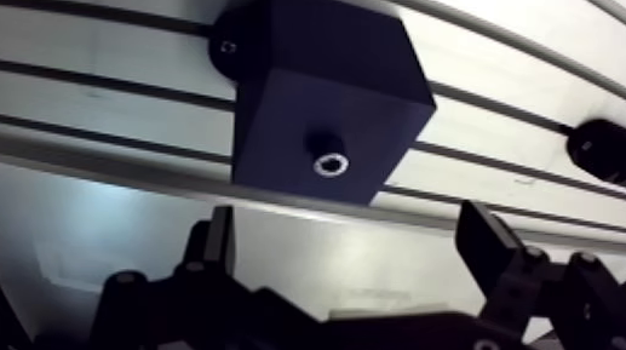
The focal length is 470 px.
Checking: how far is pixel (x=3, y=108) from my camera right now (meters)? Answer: 0.258
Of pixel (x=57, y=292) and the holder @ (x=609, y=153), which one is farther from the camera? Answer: pixel (x=57, y=292)
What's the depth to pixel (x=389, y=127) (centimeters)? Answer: 20.1
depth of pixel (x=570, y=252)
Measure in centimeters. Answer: 44.4
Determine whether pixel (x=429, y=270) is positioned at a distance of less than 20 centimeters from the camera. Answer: Nope.
